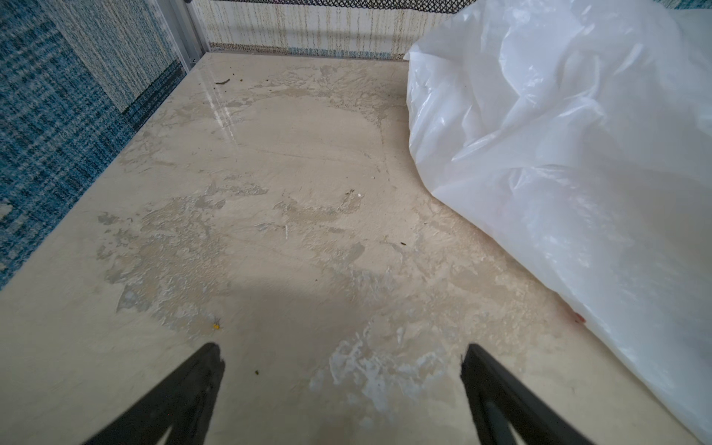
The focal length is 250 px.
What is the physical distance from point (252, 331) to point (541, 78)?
0.23m

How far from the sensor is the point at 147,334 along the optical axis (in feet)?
0.51

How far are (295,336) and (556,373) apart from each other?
0.15 meters

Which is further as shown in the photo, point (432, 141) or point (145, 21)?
point (145, 21)

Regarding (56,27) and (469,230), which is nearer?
(469,230)

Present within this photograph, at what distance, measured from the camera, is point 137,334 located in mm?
156

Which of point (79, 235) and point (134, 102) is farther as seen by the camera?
point (134, 102)

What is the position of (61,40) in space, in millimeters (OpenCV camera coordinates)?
(-270, -157, 236)

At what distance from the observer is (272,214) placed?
205mm

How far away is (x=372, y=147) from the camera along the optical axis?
0.814 feet

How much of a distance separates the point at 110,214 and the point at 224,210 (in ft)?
0.31

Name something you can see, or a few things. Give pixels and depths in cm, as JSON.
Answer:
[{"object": "translucent white plastic bag", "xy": [558, 134], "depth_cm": 14.4}]

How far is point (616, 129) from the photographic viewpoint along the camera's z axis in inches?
5.13

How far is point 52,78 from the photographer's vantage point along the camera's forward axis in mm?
233

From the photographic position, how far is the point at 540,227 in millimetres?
156

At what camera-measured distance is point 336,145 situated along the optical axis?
0.819 feet

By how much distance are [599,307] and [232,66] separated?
0.43 metres

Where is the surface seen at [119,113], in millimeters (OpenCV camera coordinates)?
(-271, -117, 301)
